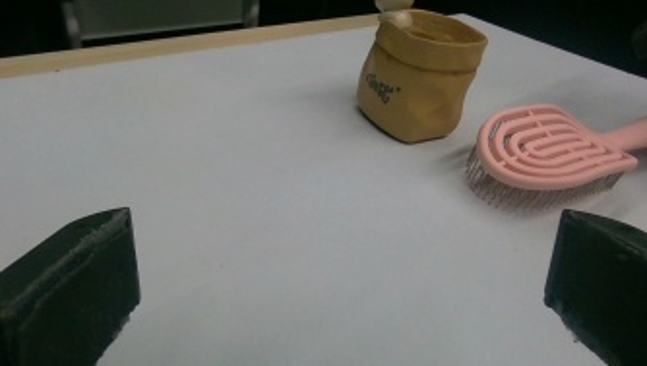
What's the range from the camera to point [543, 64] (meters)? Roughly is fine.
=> approximately 0.53 meters
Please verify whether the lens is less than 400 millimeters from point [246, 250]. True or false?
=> true
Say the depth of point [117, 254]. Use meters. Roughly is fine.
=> approximately 0.07 meters
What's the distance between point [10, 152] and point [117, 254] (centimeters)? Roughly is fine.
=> approximately 23 centimeters
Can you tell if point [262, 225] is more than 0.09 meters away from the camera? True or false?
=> true
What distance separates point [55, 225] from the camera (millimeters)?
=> approximately 205 millimeters
